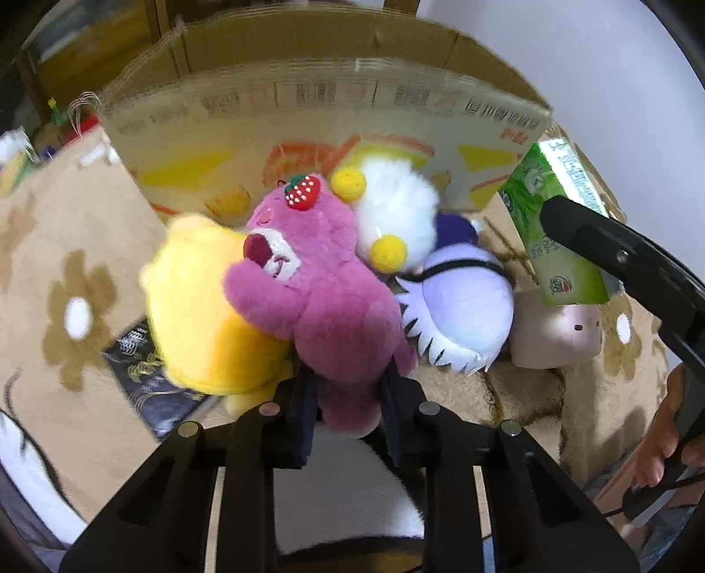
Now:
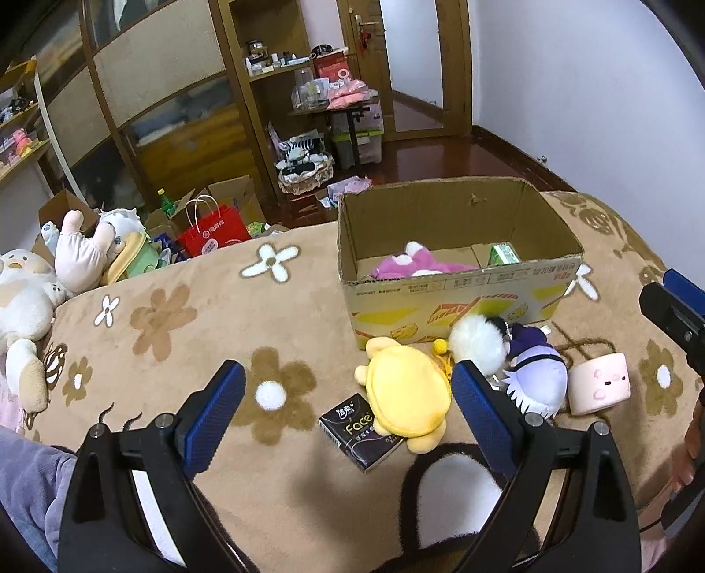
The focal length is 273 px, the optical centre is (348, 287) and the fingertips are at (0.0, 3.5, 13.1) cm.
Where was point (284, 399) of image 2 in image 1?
[89, 323]
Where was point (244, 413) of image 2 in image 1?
[56, 346]
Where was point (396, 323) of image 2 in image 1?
[205, 185]
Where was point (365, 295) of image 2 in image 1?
[133, 132]
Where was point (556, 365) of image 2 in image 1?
[496, 282]
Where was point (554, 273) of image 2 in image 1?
[504, 125]
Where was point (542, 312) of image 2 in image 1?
[473, 196]
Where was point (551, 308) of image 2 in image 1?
[487, 192]
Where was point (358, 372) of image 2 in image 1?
[145, 276]
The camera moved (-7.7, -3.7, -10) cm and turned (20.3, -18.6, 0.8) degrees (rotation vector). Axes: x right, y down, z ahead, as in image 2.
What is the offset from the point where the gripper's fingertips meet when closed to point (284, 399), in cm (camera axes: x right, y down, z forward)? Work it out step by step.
In image 1: (89, 323)
Lens distortion: too large to triangulate
Depth by eye ≈ 26.3 cm
Right of the camera ≈ -6.7 cm
Down from the camera ≈ 11.7 cm
From the fingertips = (right, down, depth) − fingertips = (-6.7, 11.7, 26.3) − (0.0, 3.5, 13.1) = (-6.7, 8.2, 13.2) cm
Would the fingertips close on that exact spot? no
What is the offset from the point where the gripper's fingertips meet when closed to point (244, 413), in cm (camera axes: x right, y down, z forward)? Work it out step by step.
In image 1: (56, 346)
Lens distortion: too large to triangulate
Depth by eye ≈ 25.6 cm
Right of the camera ≈ -11.2 cm
Down from the camera ≈ 13.6 cm
From the fingertips = (right, down, depth) − fingertips = (-11.2, 13.6, 25.6) − (0.0, 3.5, 13.1) = (-11.2, 10.1, 12.5) cm
Would the fingertips close on that exact spot? no
